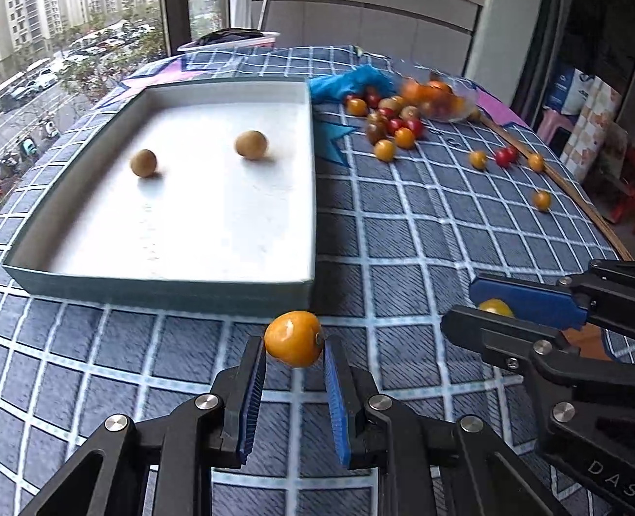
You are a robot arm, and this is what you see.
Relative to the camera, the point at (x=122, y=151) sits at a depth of 24.6 centimeters.
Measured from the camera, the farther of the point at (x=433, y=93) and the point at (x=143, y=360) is the point at (x=433, y=93).
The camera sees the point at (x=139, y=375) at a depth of 12.5 centimeters.
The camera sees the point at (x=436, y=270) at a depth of 18.6 centimeters.
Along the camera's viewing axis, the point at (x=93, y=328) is 13.6 centimeters out.
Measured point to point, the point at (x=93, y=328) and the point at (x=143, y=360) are 4.2 centimeters apart.
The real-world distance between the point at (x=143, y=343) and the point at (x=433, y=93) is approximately 38.5 centimeters.
